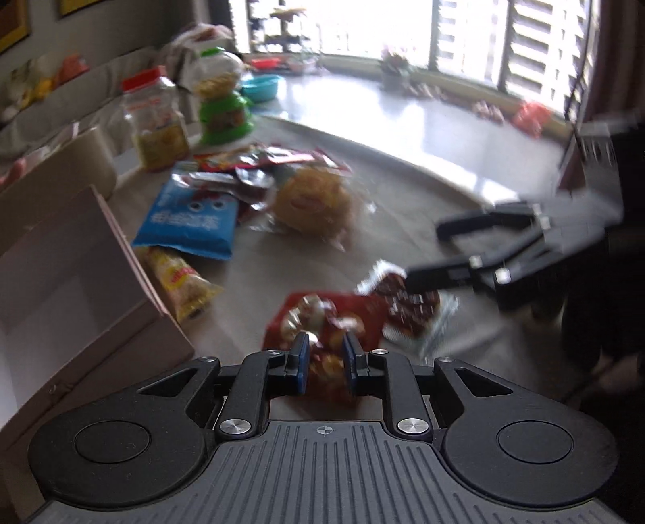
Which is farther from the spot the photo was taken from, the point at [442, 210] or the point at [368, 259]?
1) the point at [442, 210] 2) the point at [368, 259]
1
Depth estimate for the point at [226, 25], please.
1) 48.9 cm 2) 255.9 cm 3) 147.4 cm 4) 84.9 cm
3
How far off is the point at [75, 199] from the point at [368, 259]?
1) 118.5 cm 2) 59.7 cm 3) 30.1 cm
3
